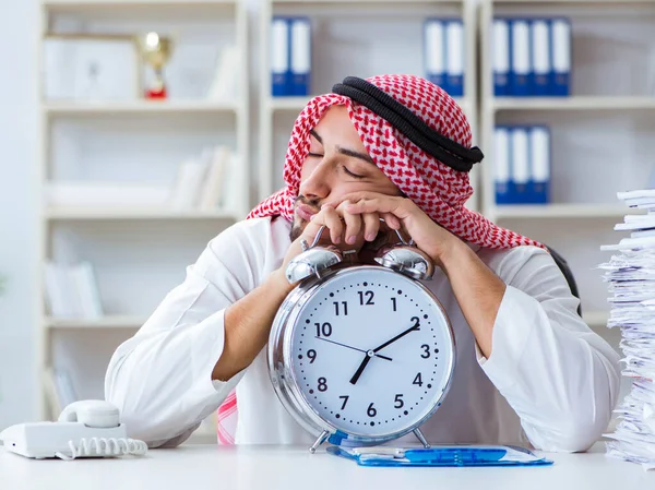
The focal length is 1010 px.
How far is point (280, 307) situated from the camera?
1448 mm

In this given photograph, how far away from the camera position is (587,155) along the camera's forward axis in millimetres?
4266

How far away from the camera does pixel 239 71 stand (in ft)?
13.1

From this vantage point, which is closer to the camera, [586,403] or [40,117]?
[586,403]

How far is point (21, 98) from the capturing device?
4.26 meters

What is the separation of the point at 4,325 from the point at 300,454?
3.14 metres

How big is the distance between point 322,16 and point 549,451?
10.0ft

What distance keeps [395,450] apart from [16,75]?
342 cm

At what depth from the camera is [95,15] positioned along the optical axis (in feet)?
13.9

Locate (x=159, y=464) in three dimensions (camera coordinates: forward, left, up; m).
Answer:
(1.26, 0.21, -0.27)

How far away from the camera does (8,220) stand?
4219 mm

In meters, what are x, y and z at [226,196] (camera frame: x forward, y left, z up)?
(4.05, 0.41, 0.19)

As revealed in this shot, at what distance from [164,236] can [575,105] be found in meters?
1.77

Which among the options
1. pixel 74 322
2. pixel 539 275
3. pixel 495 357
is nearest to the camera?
pixel 495 357

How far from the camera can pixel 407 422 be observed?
4.58 feet

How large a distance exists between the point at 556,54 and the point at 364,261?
8.68 ft

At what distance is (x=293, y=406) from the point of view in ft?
4.58

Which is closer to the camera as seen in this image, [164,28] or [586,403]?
[586,403]

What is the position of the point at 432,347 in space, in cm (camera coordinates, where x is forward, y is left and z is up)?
(141, -15, -14)

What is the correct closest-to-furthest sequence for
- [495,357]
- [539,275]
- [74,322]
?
[495,357]
[539,275]
[74,322]

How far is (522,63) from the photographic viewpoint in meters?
3.95

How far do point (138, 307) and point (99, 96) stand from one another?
0.88 metres

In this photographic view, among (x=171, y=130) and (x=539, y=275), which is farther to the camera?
(x=171, y=130)
